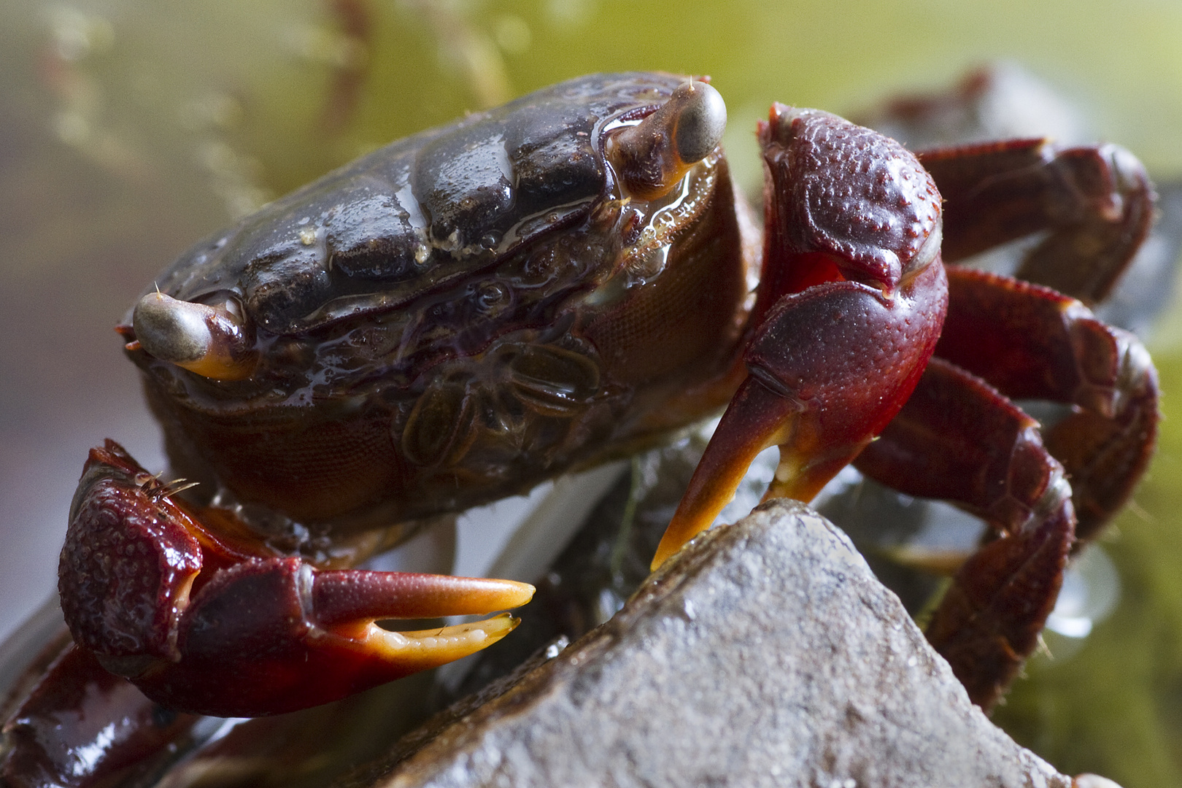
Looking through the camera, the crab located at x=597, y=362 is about 2.6in away.
